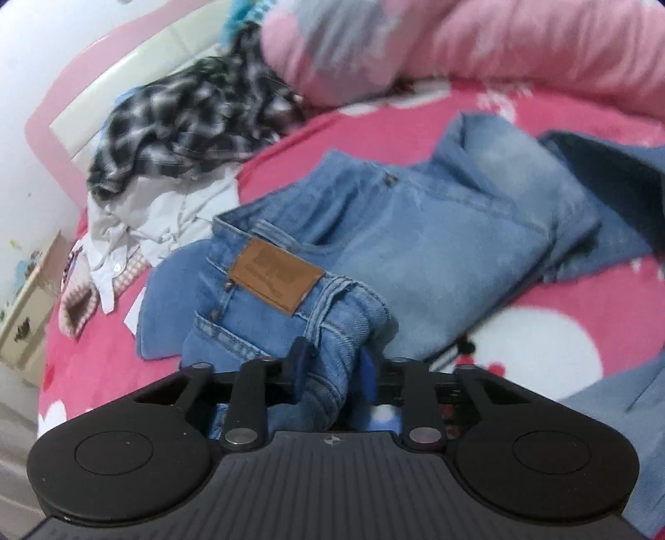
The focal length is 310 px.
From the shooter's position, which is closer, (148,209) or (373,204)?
(373,204)

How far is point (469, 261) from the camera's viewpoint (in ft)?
0.578

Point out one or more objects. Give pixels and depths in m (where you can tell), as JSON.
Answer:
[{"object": "pink flowered bedsheet", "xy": [540, 345], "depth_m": 0.155}, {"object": "cream nightstand", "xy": [25, 316]}, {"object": "black-and-white plaid shirt", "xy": [179, 121], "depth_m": 0.402}, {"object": "pink duvet", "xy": [478, 46], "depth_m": 0.282}, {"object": "white shirt", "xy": [166, 212], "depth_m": 0.422}]

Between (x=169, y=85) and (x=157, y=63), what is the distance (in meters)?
0.798

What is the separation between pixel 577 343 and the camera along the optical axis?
0.143 metres

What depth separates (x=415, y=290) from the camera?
18.6 cm

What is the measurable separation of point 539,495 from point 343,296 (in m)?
0.140

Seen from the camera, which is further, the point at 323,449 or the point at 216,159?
the point at 216,159

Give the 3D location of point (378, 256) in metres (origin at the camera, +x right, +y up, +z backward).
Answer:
(0.030, 0.012, -0.211)

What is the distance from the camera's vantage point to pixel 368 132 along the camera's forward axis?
0.376 meters

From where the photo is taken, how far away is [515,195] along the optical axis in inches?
7.44

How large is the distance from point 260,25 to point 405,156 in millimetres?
376

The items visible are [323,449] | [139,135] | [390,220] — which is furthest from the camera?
[139,135]

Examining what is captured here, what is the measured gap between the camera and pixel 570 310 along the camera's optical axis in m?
0.156

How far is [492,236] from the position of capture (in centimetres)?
17.5

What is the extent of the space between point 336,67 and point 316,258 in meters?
0.318

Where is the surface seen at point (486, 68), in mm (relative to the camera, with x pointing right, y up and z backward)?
(200, 269, -308)

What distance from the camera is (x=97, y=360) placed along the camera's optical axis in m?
0.315
